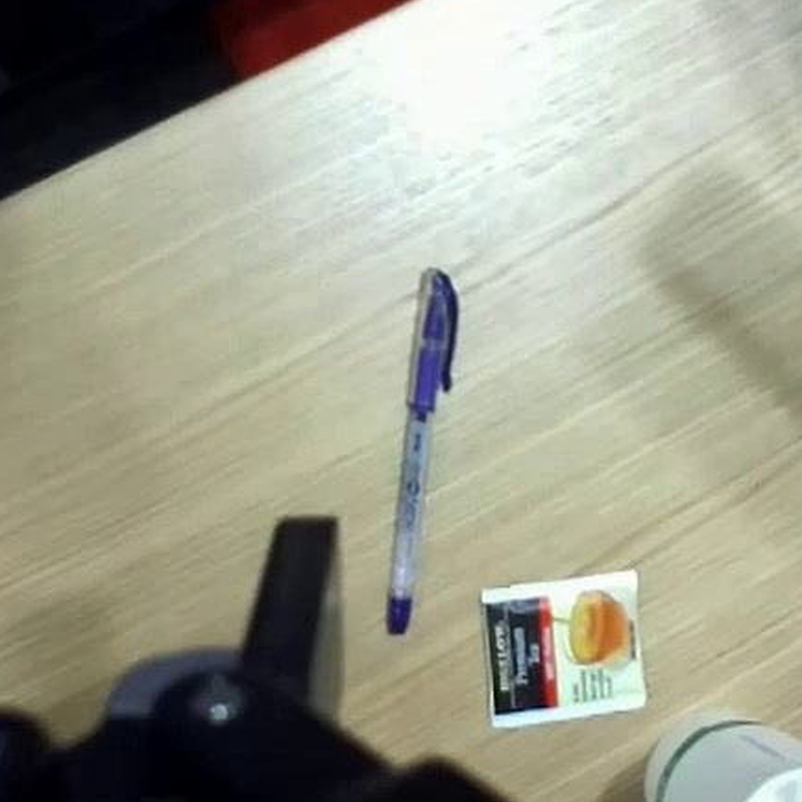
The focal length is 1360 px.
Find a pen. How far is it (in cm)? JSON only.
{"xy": [440, 305], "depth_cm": 52.3}
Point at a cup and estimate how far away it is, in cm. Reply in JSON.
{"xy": [760, 801], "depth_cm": 45.5}
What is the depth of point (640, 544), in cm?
55.1
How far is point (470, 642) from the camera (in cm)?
54.0
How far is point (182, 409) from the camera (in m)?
0.511
